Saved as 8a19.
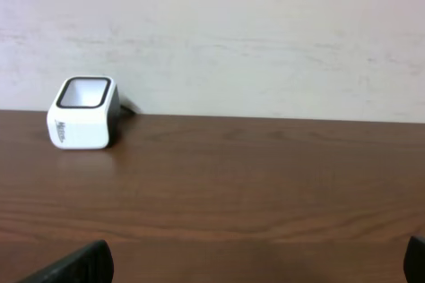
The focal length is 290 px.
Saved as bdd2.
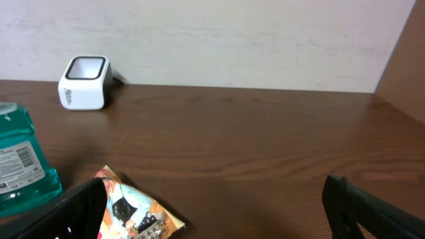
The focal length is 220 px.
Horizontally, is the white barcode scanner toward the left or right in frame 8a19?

left

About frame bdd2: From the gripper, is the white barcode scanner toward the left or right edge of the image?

left

